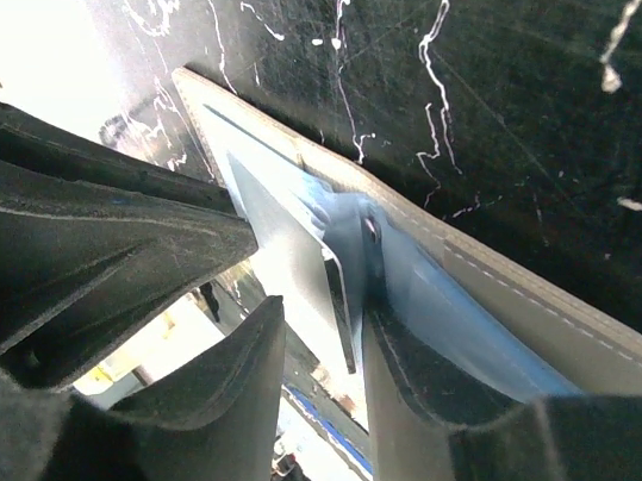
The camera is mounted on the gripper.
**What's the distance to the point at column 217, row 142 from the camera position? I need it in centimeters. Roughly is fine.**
16 cm.

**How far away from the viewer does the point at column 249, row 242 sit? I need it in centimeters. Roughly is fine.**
17 cm.

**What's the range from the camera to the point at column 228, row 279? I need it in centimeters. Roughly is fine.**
31 cm.

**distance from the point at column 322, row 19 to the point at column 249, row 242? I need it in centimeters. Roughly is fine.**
9 cm.

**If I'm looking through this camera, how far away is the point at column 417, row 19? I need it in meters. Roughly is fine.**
0.07 m.

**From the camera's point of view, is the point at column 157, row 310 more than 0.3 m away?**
No.

